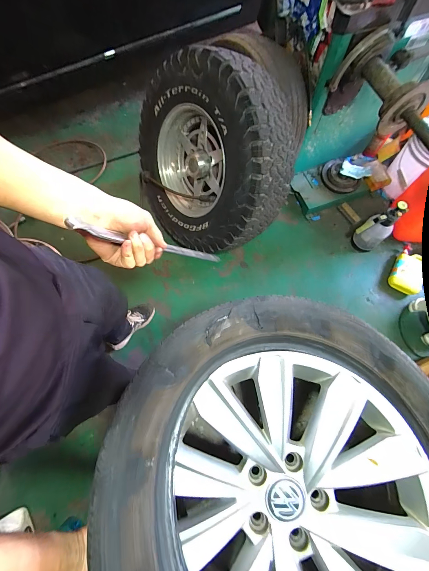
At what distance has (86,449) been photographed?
118.3 cm

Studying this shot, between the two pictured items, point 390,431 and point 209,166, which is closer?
point 390,431

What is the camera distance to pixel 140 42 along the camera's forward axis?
1.600 meters

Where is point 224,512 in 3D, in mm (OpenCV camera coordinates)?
(16, 355, 415)

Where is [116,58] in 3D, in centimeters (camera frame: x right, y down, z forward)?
(-63.5, -146.4, 171.9)

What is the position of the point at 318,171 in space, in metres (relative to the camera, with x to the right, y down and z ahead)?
(0.574, -0.630, 1.467)

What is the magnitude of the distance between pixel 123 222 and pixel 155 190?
3.404 ft

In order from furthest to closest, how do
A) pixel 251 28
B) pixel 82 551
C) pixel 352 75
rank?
pixel 251 28 > pixel 352 75 > pixel 82 551

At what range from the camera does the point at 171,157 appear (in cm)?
127.4

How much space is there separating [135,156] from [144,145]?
14.07 inches

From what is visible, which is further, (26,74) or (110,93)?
(110,93)

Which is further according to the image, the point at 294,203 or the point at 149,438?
the point at 294,203

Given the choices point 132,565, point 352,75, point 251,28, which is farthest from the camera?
point 251,28

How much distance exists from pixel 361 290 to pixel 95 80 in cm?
223.4

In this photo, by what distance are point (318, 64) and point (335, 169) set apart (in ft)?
1.763

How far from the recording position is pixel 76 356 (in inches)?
17.52

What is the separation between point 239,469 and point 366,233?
123.8 cm

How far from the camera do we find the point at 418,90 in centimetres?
80.3

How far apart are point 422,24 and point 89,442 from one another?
205.5 cm

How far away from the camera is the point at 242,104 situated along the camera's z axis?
829 mm

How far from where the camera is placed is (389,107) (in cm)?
84.6

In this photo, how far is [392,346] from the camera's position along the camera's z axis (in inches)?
19.14

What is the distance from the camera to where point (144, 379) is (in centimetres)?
42.2
